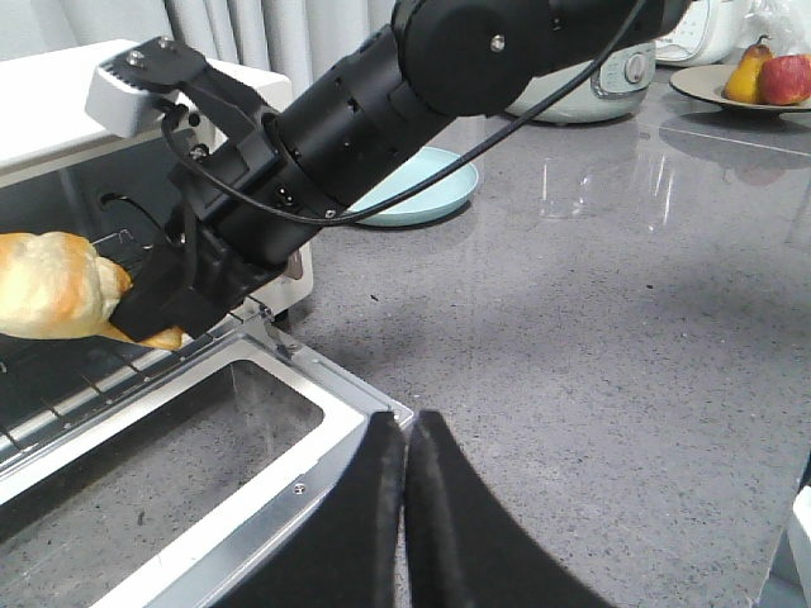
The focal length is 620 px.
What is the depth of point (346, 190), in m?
0.292
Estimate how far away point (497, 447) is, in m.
0.402
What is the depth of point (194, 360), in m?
0.427
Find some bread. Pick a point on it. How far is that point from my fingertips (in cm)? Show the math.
Where the fingertips would meet: at (404, 456), depth ≈ 11.6 cm
Bread: at (60, 290), depth ≈ 29.9 cm
Ahead = object depth - fingertip depth = 29.9 - 11.6 = 18.3 cm
Right of the fingertips ≈ -16.4 cm
Down from the fingertips ≈ -2.7 cm
Distance = sqrt(ahead^2 + right^2 + down^2) = sqrt(18.3^2 + (-16.4)^2 + (-2.7)^2) = 24.7 cm
